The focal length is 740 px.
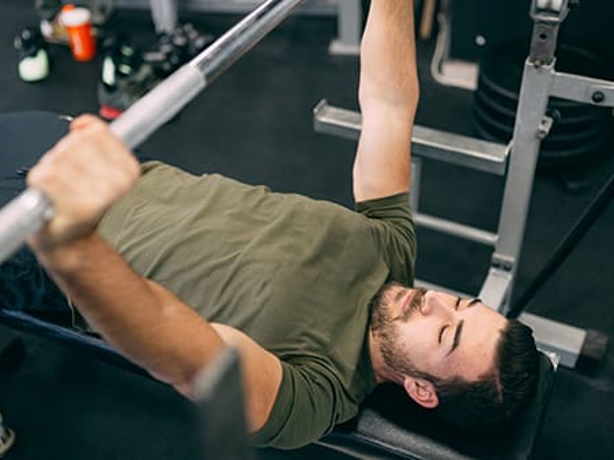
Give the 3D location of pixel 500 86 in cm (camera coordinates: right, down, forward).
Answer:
(74, -55, 284)

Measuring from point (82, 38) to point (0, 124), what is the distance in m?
1.74

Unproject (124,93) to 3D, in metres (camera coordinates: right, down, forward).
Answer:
(-0.80, -0.60, 3.27)

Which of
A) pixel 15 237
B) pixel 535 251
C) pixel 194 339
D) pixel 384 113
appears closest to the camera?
pixel 15 237

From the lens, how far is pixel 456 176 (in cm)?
294

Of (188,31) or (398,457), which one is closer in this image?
(398,457)

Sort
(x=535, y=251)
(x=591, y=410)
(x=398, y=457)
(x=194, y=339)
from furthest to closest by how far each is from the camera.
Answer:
(x=535, y=251) → (x=591, y=410) → (x=398, y=457) → (x=194, y=339)

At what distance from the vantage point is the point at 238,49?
1.23 metres

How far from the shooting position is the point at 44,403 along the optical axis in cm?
216

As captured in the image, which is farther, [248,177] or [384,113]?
[248,177]

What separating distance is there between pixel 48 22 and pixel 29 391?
2.32 metres

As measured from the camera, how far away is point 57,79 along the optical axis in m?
3.62

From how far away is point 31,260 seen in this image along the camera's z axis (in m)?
1.72

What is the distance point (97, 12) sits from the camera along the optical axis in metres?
4.06

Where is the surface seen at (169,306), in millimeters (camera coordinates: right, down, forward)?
(-209, 117, 1129)

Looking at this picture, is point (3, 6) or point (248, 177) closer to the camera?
point (248, 177)

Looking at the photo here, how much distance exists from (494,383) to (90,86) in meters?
2.68

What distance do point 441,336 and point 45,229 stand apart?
2.96 ft

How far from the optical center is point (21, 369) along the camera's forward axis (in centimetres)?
226

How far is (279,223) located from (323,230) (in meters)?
0.10

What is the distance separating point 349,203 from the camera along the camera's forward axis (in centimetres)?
280

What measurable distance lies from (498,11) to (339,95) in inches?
31.0

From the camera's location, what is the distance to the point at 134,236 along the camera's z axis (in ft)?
5.62
